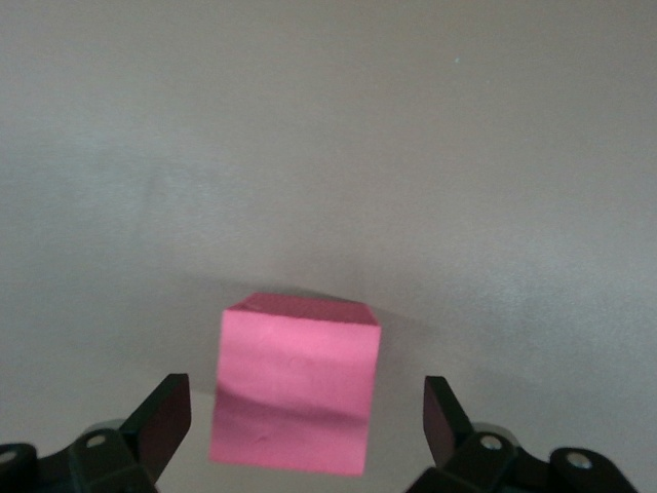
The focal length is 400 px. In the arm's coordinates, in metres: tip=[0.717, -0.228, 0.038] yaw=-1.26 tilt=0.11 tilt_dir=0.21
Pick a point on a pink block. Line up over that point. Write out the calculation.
Pink block: pixel (298, 367)
Where the gripper would land: (306, 401)
Offset right in the image: about -0.003 m
Offset up in the image: about 0.018 m
Image right, in the arm's axes = (cos(yaw), sin(yaw)) = (cos(-1.26), sin(-1.26)) = (0.306, -0.952)
Image up, in the arm's axes = (-sin(yaw), cos(yaw)) = (0.952, 0.306)
Move = offset right * image right + offset up * image up = -0.003 * (0.306, -0.952) + 0.018 * (0.952, 0.306) = (0.016, 0.008) m
New position = tip + move = (0.717, -0.228) + (0.016, 0.008) = (0.733, -0.220) m
Distance to move = sqrt(0.016^2 + 0.008^2) = 0.018 m
Lined up already (within 0.02 m)? 0.018 < 0.02, so yes
